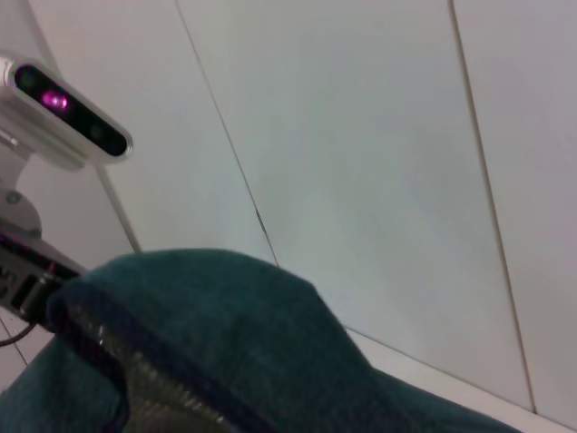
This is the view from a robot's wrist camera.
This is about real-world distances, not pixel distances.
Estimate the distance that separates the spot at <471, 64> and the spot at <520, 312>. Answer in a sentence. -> The direct distance between the spot at <471, 64> and the spot at <520, 312> works out to 8.0 inches.
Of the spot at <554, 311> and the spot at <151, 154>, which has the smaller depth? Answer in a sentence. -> Between the spot at <151, 154> and the spot at <554, 311>, the nearer to the camera turns out to be the spot at <554, 311>.
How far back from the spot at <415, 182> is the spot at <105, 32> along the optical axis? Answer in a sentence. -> The depth of the spot at <105, 32> exceeds that of the spot at <415, 182> by 14.1 inches.
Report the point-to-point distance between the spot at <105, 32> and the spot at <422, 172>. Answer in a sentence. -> The actual distance between the spot at <105, 32> and the spot at <422, 172> is close to 22.8 inches.
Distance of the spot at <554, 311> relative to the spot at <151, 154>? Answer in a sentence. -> The straight-line distance between the spot at <151, 154> and the spot at <554, 311> is 26.9 inches.
